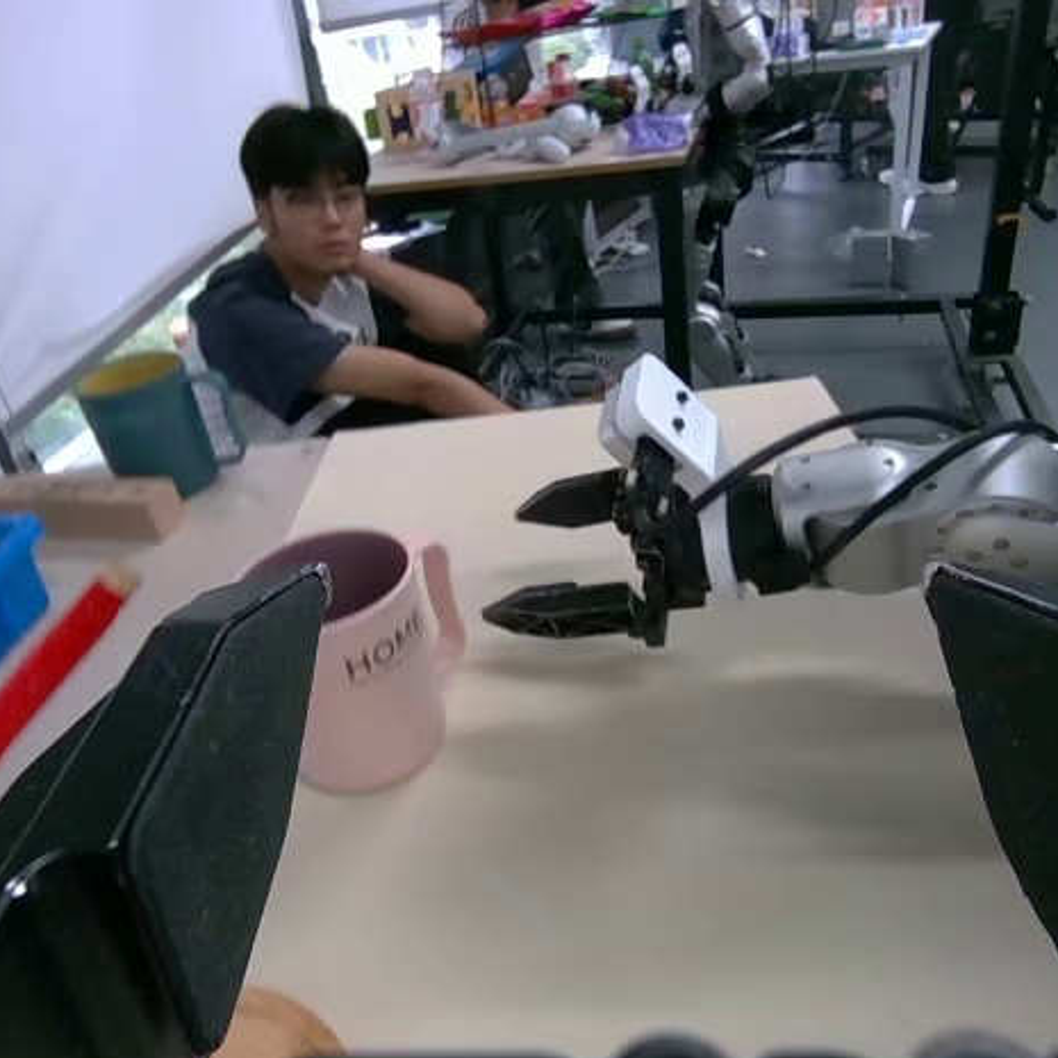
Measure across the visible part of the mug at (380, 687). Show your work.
Actual span ≈ 12.0 cm
Endpoints: (336, 532), (407, 777)
Apparent span = √((407 − 336)² + (777 − 532)²) = 255 px
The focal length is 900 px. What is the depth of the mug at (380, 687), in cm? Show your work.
Depth = focal length × actual span / apparent span = 900 × 12.0 / 255 = 42.4 cm
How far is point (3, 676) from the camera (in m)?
0.61
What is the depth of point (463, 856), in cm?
37.4
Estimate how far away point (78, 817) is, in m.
0.06
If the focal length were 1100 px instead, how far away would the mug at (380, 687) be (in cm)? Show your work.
Depth = focal length × actual span / apparent span = 1100 × 12.0 / 255 = 51.8 cm
